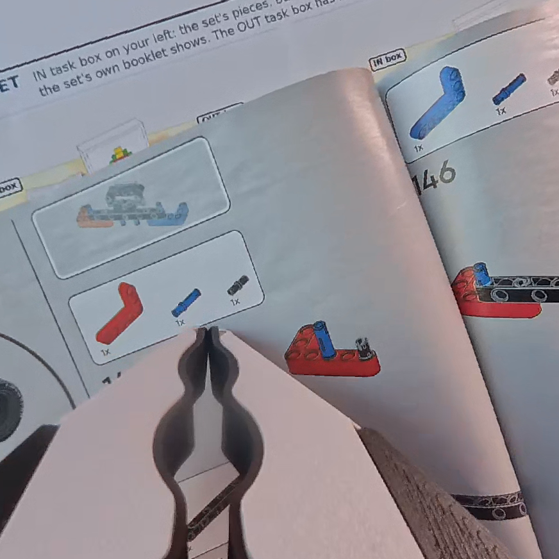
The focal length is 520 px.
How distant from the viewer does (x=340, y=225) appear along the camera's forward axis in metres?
0.155

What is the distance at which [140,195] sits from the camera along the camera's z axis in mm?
148

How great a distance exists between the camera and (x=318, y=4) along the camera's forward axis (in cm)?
19.3

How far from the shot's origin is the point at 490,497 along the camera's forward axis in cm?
15.7

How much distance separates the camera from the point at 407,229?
0.162 m

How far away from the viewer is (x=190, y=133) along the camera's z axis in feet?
0.494
